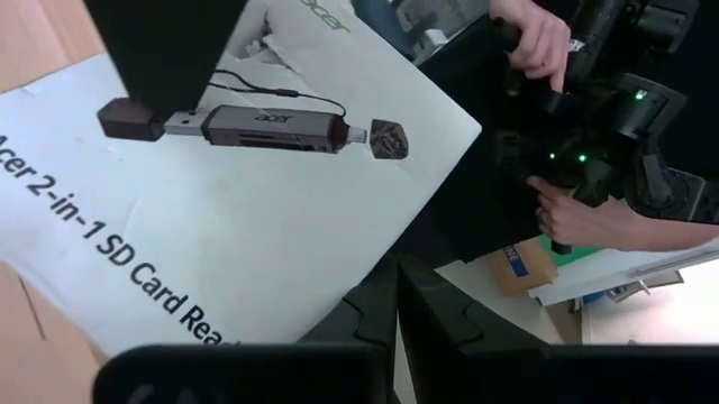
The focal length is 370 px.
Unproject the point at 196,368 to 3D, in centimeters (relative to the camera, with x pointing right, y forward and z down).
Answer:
(-1.6, 3.4, 1.6)

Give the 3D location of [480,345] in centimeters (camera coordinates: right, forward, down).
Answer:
(1.8, 5.6, 2.2)

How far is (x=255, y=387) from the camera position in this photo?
0.04m

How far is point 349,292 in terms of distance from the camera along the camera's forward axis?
78 millimetres

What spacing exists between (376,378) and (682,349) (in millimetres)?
30

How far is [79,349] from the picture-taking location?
15.0 cm

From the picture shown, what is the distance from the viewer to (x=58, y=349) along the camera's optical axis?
14.5 centimetres

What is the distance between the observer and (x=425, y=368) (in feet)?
0.24

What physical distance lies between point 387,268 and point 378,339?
3.4 centimetres

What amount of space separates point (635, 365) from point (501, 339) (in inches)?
0.96

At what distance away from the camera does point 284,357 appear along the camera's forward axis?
3.4cm

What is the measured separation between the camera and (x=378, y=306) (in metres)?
0.07

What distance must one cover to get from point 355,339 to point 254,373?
0.03 metres

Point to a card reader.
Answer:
(226,213)

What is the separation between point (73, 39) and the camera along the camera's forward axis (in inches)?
8.17
